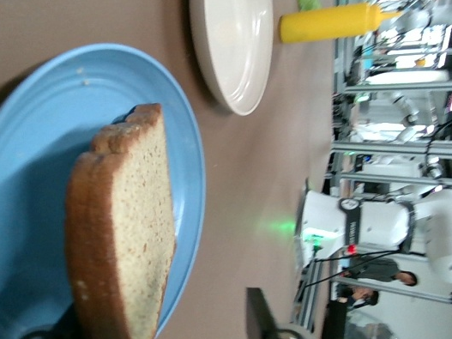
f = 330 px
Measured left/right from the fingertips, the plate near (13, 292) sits 8 centimeters left.
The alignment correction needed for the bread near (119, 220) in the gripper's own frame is 1 centimeter left and 5 centimeters up.
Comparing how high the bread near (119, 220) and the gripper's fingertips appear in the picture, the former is higher.
